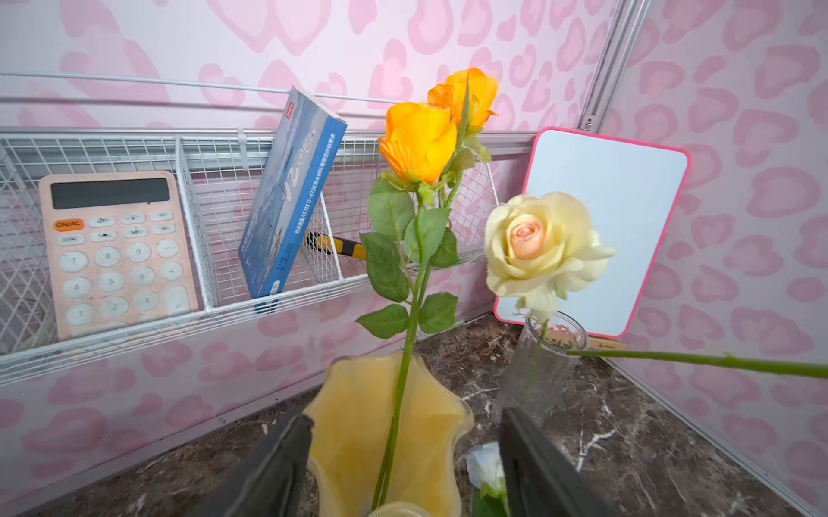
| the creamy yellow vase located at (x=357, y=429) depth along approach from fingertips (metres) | 0.127 |
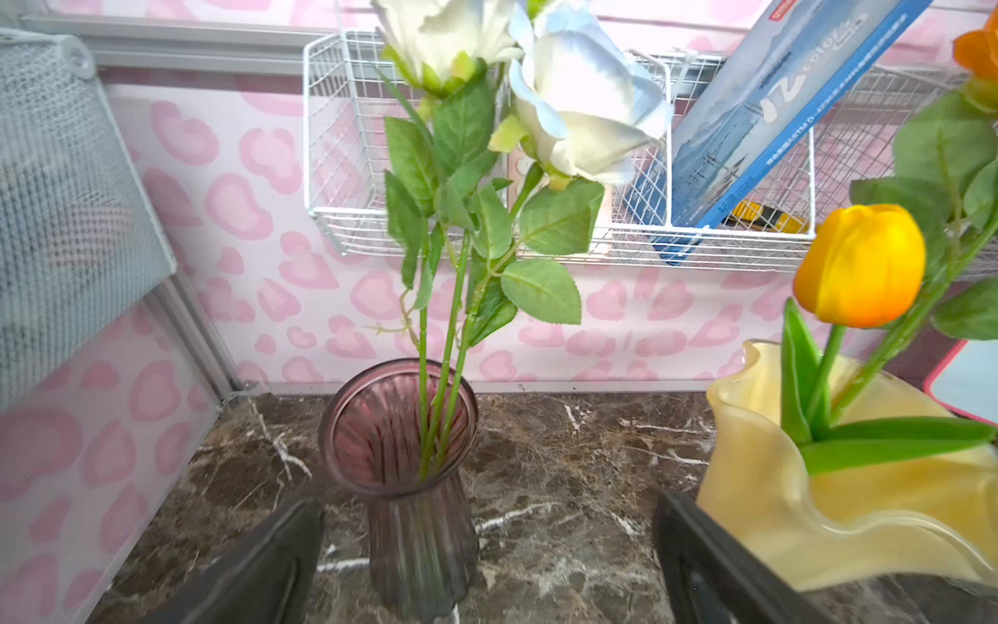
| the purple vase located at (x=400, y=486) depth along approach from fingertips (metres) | 0.068 |
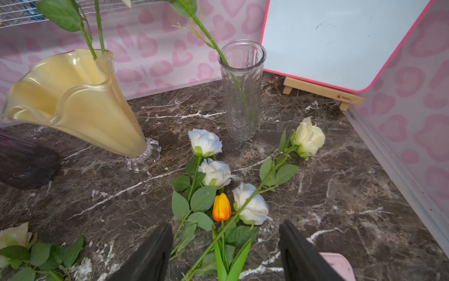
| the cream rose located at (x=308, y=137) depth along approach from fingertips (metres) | 0.233 |
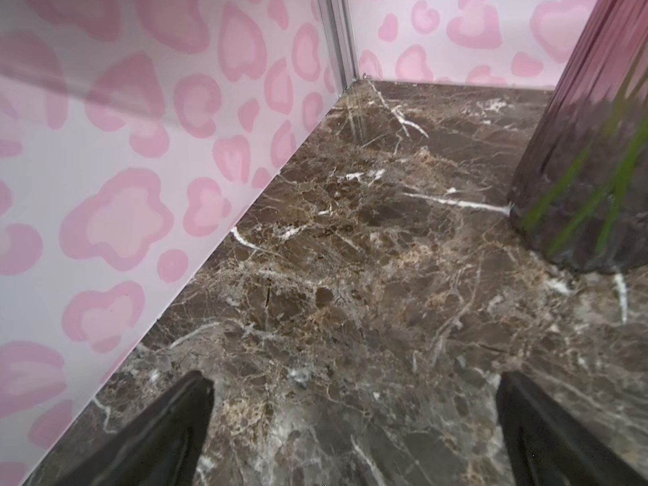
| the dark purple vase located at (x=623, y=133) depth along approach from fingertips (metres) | 0.091 |
